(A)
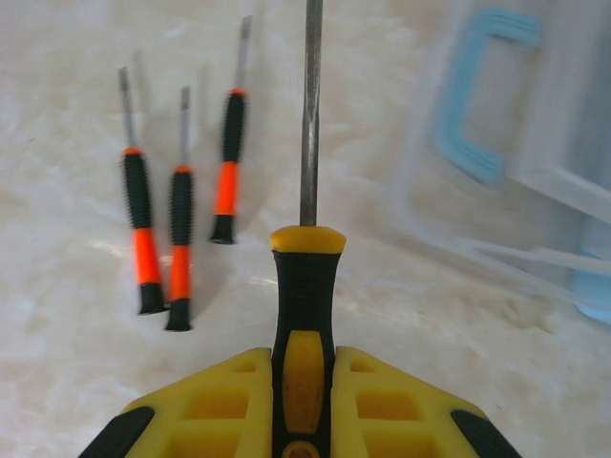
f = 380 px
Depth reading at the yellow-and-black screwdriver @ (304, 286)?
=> 84 millimetres
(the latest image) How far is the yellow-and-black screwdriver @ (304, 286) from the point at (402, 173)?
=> 193 millimetres
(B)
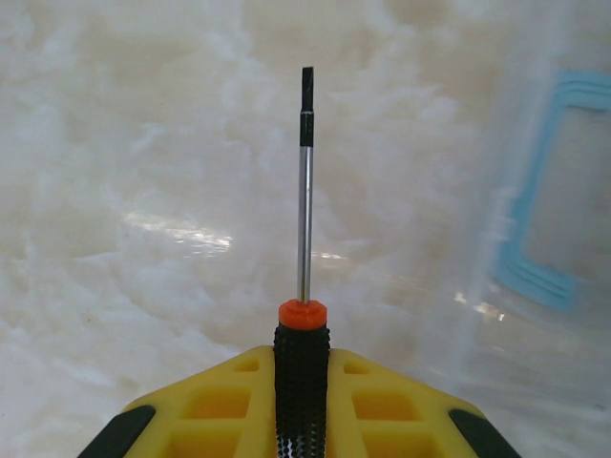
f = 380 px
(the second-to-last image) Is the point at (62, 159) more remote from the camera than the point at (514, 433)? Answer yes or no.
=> no
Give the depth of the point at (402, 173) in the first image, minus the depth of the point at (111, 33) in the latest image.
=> 76 millimetres
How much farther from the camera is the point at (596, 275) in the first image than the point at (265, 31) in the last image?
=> 77 millimetres
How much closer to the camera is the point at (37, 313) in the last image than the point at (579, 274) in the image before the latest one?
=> 93 millimetres
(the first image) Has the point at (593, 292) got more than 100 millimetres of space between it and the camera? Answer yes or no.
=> yes
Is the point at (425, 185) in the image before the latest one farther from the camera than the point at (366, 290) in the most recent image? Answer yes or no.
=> yes
